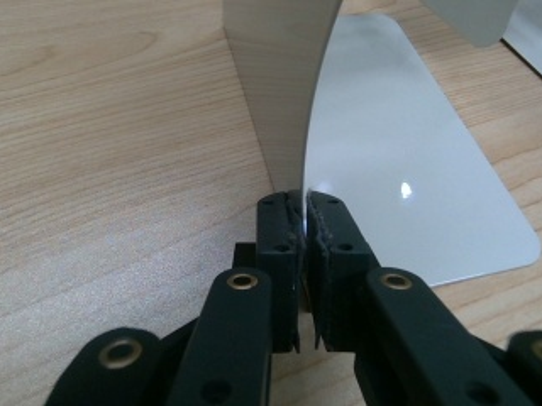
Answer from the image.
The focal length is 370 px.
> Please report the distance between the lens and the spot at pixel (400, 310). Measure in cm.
Approx. 6.1 centimetres.
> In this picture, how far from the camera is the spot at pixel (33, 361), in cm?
Approx. 9.0 centimetres.
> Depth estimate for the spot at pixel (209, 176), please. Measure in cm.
Approx. 12.5 centimetres.
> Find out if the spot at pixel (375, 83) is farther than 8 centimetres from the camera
Yes.
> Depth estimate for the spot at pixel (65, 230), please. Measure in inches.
Approx. 4.3 inches.
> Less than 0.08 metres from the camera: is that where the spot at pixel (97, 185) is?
No.
